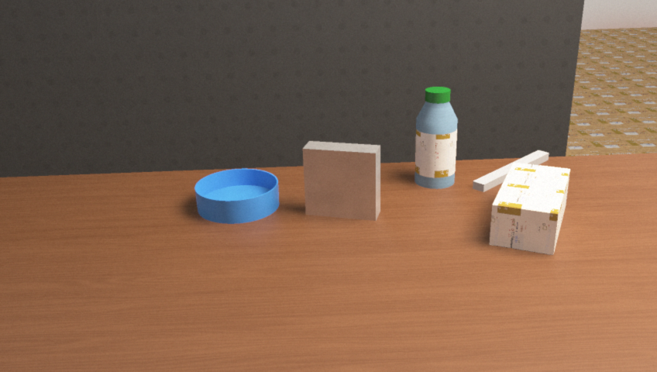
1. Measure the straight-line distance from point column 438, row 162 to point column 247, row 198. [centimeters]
24.0
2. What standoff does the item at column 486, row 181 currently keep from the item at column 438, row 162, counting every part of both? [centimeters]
2.6
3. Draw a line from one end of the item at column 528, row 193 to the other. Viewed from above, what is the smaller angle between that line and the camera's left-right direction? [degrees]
66
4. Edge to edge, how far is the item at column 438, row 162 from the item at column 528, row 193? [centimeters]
7.6
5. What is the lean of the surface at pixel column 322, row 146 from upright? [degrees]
88
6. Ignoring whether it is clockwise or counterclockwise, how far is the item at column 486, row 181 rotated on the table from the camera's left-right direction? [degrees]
43
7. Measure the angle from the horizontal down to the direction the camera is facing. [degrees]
23
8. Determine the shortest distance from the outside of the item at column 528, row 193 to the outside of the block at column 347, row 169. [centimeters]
12.9
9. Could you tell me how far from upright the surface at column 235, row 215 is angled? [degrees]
1
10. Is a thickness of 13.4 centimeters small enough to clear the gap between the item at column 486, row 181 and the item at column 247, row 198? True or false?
true
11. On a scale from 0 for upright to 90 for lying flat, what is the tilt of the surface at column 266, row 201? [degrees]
0
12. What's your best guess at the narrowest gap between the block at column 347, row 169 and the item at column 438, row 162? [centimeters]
8.9
